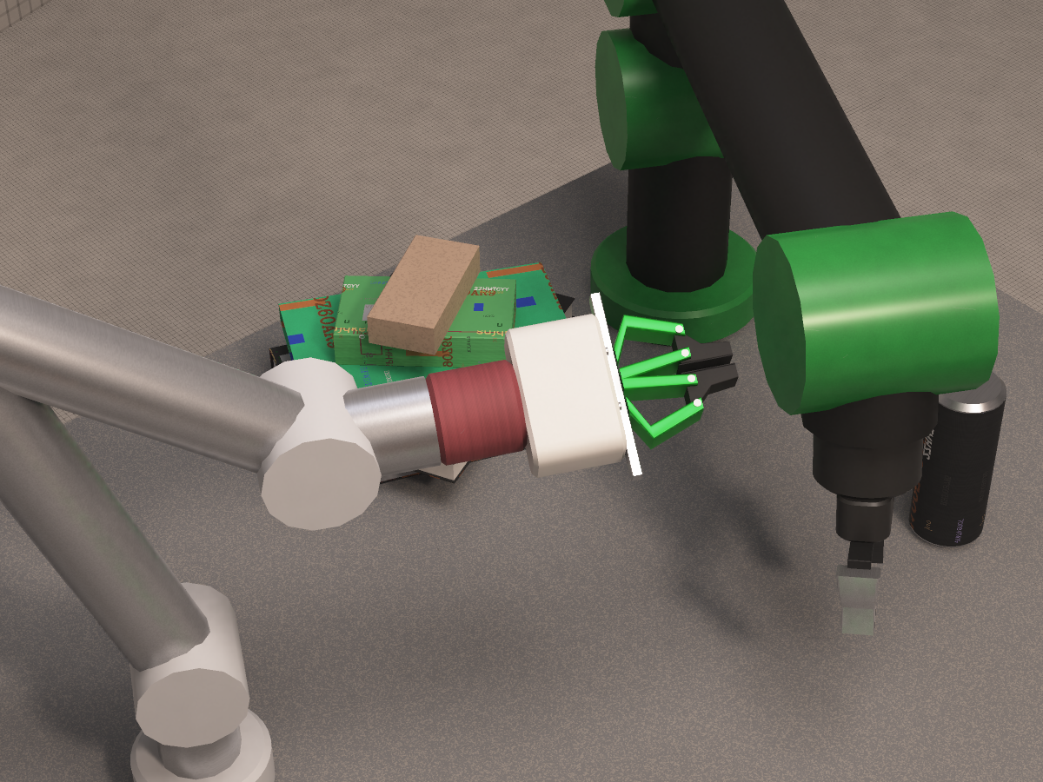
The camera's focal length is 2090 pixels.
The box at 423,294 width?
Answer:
0.06 m
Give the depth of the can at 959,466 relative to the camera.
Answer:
1.45 m
